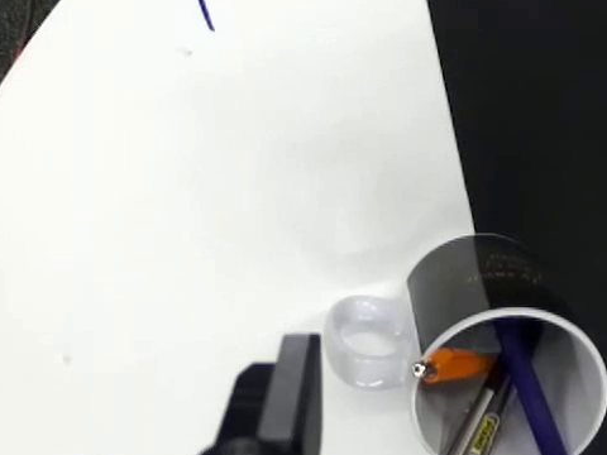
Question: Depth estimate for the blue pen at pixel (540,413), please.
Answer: Looks like 38.1 cm.

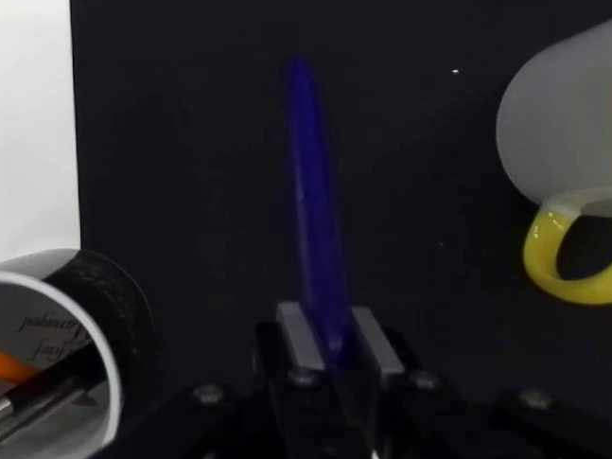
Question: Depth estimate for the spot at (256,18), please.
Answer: Looks like 30.9 cm.

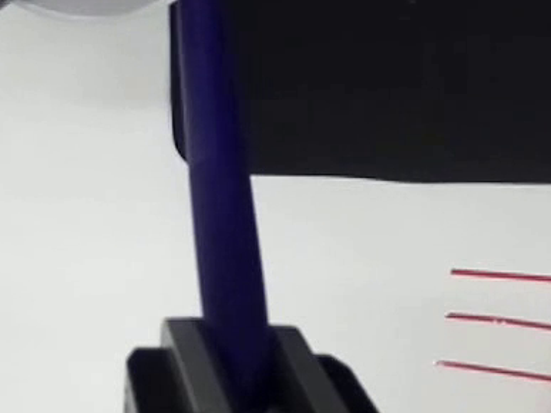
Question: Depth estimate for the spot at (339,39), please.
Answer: Looks like 38.5 cm.

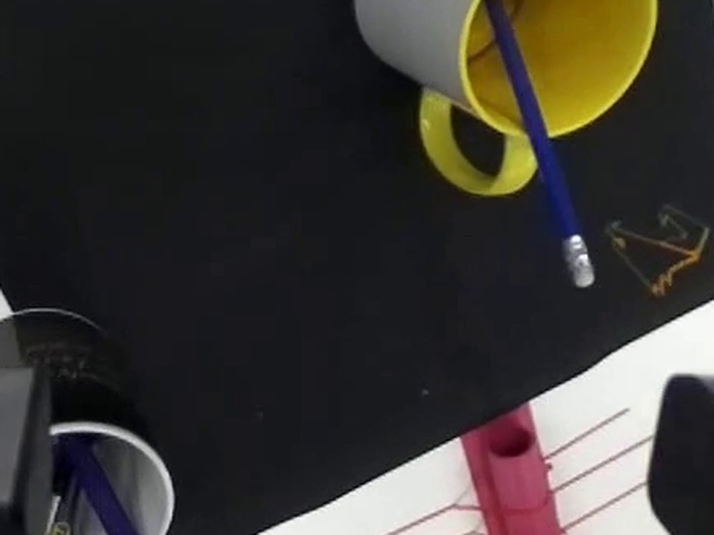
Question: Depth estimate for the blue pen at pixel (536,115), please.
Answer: Looks like 45.0 cm.

